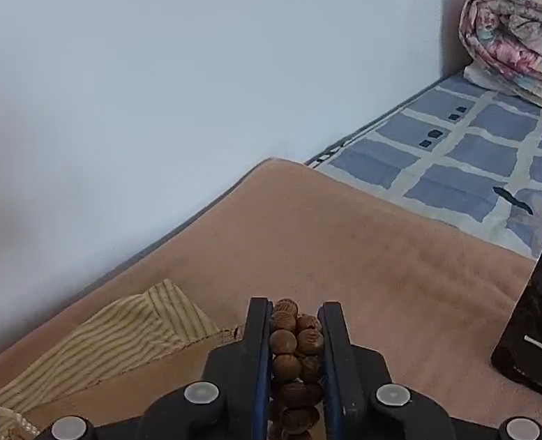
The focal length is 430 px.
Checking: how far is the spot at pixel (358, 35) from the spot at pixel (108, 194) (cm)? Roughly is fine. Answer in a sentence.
The distance from the spot at pixel (358, 35) to the spot at pixel (108, 194) is 49 cm.
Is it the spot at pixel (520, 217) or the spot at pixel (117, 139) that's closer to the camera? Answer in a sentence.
Weighing the spot at pixel (520, 217) against the spot at pixel (117, 139) for camera distance, the nearer is the spot at pixel (117, 139).
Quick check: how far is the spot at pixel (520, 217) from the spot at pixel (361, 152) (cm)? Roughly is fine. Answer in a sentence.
As the crow flies, the spot at pixel (520, 217) to the spot at pixel (361, 152) is 29 cm.
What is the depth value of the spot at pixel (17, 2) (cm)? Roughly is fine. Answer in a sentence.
The image puts the spot at pixel (17, 2) at a depth of 28 cm.
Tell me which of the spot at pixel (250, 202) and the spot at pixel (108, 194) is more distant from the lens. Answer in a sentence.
Between the spot at pixel (250, 202) and the spot at pixel (108, 194), the more distant from the lens is the spot at pixel (250, 202).
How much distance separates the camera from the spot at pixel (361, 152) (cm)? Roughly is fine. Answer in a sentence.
From the lens, the spot at pixel (361, 152) is about 70 cm away.
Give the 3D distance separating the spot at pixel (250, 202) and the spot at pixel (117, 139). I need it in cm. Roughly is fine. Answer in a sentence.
The distance from the spot at pixel (250, 202) to the spot at pixel (117, 139) is 20 cm.
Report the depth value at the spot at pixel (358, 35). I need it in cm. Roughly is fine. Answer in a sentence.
The range from the camera to the spot at pixel (358, 35) is 67 cm.
